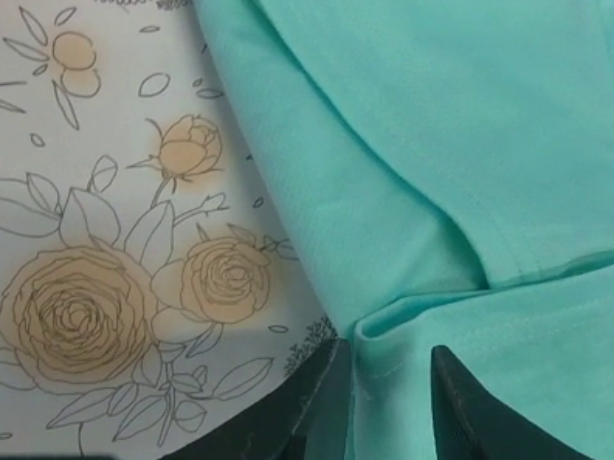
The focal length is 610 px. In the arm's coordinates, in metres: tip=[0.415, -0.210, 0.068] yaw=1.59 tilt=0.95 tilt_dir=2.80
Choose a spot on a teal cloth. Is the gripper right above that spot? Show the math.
Teal cloth: pixel (501, 107)
Spot straight below the gripper: (372, 354)
Offset right in the picture ≈ 0.048 m
Offset up in the picture ≈ 0.072 m
Picture right, in the arm's axes = (cos(yaw), sin(yaw)) = (cos(1.59), sin(1.59)) = (-0.019, 1.000)
Picture up, in the arm's axes = (-sin(yaw), cos(yaw)) = (-1.000, -0.019)
Move = offset right × picture right + offset up × picture up = 0.048 × (-0.019, 1.000) + 0.072 × (-1.000, -0.019) = (-0.073, 0.047) m
Goal = tip + move = (0.415, -0.210) + (-0.073, 0.047) = (0.342, -0.163) m
Distance to move = √((-0.073)² + 0.047²) = 0.087 m
Lined up (within 0.02 m)? 0.087 ≥ 0.02, so no
